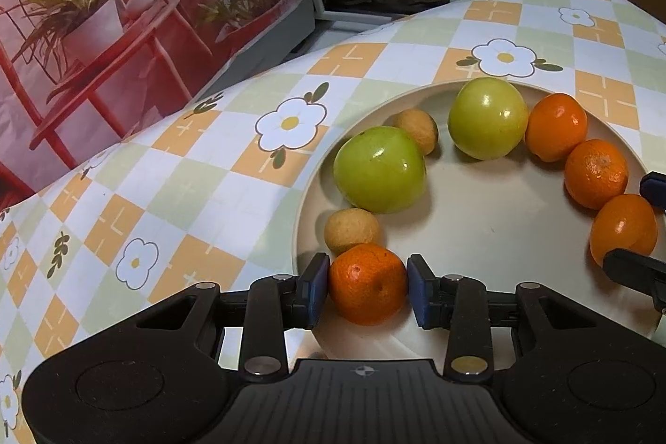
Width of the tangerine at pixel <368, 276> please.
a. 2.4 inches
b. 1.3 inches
b
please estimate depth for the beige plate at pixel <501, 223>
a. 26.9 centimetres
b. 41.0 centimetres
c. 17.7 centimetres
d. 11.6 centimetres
c
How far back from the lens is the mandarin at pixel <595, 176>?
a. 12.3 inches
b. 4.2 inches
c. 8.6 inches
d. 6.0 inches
d
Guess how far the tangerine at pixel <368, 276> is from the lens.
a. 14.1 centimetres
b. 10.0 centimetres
a
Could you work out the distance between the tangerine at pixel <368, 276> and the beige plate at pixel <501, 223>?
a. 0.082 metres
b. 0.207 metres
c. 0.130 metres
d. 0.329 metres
a
